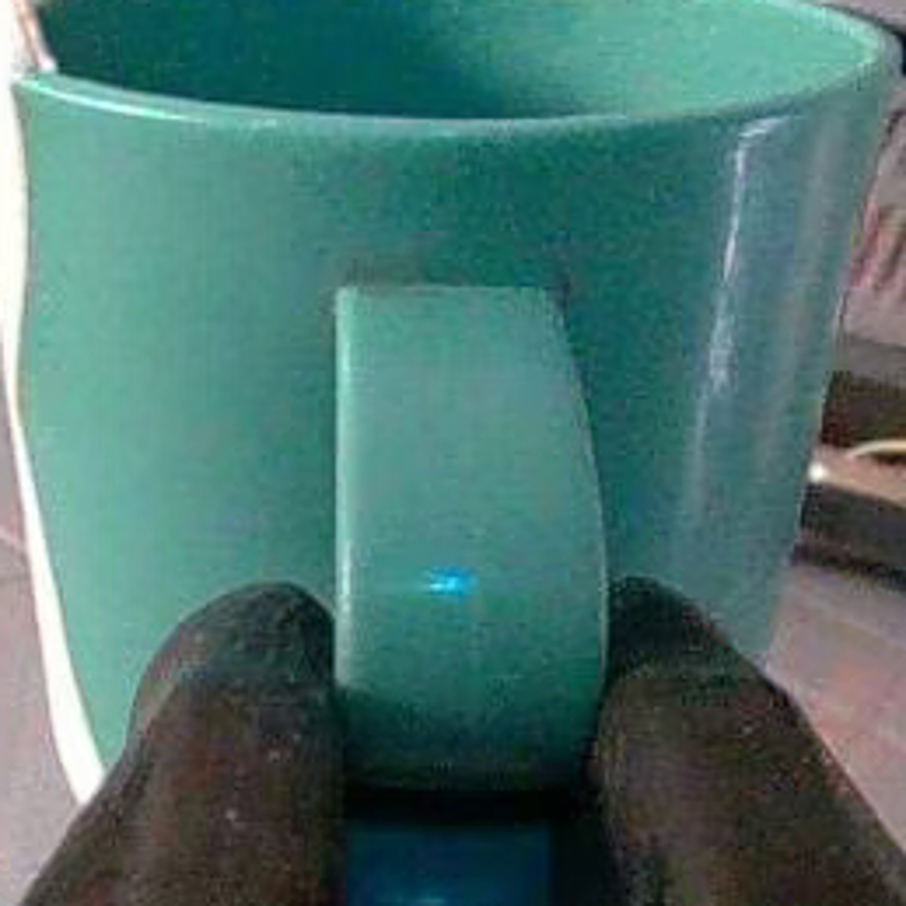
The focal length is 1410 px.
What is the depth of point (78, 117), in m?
0.105
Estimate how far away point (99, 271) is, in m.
0.109
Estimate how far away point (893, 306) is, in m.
0.819
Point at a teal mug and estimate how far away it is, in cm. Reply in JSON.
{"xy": [418, 285], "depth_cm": 9.6}
